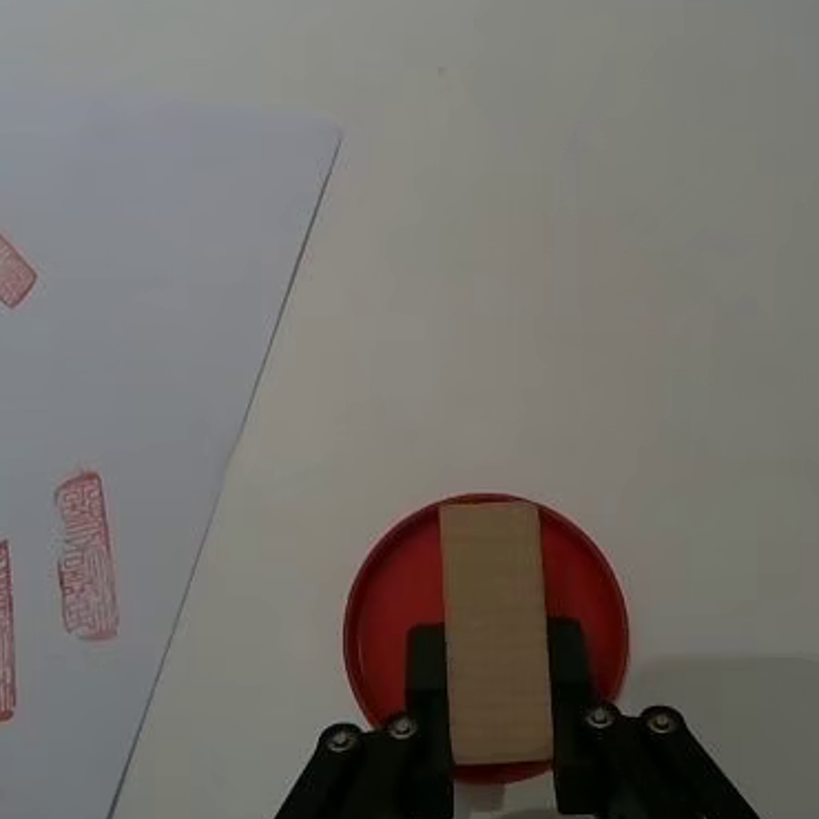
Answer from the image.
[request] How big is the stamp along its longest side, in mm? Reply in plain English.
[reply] I'd guess 45 mm.
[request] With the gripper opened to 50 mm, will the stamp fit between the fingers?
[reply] Yes
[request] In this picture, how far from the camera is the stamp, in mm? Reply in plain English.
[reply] Depth: 157 mm.
